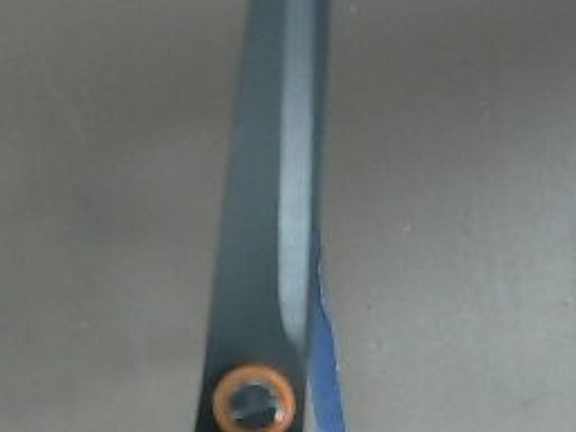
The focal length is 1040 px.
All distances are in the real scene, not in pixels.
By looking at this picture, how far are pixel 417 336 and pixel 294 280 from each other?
236 millimetres

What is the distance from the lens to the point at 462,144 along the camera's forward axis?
0.363m

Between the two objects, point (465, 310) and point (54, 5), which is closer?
point (54, 5)

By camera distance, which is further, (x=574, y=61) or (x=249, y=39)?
(x=574, y=61)

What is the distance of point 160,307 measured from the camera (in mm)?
359

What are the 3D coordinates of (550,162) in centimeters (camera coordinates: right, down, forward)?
(8.8, -1.8, 36.6)

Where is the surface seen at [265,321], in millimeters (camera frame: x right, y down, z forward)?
(-3, 14, 139)

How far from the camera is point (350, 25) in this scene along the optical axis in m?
0.355

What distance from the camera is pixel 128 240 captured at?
1.165ft

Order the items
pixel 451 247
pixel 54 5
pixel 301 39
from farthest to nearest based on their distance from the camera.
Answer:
1. pixel 451 247
2. pixel 54 5
3. pixel 301 39

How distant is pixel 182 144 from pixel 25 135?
0.054 metres

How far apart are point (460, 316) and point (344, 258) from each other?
0.046m

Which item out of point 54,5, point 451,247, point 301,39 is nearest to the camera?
point 301,39

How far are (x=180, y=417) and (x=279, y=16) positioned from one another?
250mm

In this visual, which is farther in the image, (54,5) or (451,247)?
(451,247)

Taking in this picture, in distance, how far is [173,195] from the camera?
355 mm

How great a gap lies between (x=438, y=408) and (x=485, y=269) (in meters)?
0.052

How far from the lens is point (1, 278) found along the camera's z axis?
352 mm

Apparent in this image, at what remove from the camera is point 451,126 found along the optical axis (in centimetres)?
36.2

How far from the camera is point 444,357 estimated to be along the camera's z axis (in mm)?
371

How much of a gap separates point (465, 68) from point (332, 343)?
104 mm

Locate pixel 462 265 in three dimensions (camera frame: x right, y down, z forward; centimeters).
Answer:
(6.0, 1.7, 36.8)

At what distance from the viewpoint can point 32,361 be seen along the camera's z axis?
357 mm
